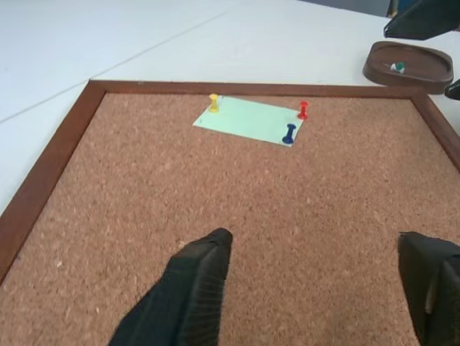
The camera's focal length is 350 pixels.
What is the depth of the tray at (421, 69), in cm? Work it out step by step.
Actual span ≈ 8.8 cm
Edge pixels: (366, 59), (453, 75)
Span in the image = √((453 - 366)² + (75 - 59)²) = 88 px
Distance = focal length × actual span / span in the image = 350 × 8.8 / 88 = 35.0 cm
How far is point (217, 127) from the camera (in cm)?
26.1
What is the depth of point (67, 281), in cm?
16.4
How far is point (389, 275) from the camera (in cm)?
17.6
